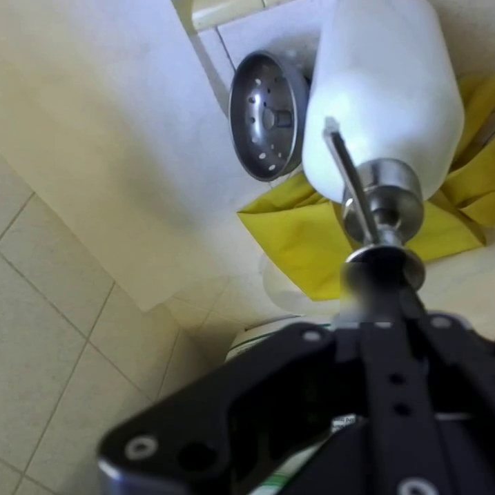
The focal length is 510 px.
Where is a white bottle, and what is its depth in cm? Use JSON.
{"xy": [384, 79], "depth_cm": 21.7}
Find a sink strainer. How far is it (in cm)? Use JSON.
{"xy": [270, 86], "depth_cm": 33.7}
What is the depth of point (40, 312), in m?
0.38
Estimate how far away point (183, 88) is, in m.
0.35
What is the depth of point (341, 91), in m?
0.21
